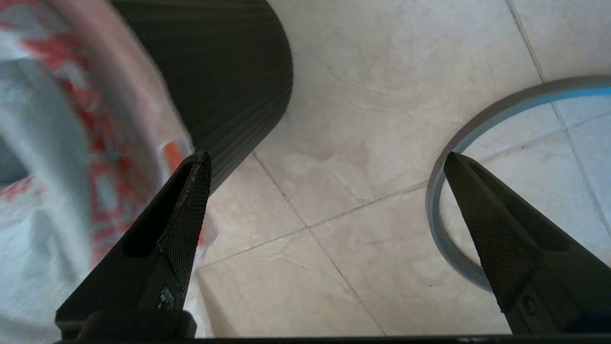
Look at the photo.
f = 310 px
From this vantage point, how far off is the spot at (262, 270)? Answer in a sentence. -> The spot at (262, 270) is at a depth of 506 millimetres.
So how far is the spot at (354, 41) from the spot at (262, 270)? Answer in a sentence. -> The straight-line distance between the spot at (354, 41) and the spot at (262, 270) is 375 millimetres.
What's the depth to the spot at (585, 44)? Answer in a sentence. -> The distance from the camera to the spot at (585, 44) is 244 millimetres.
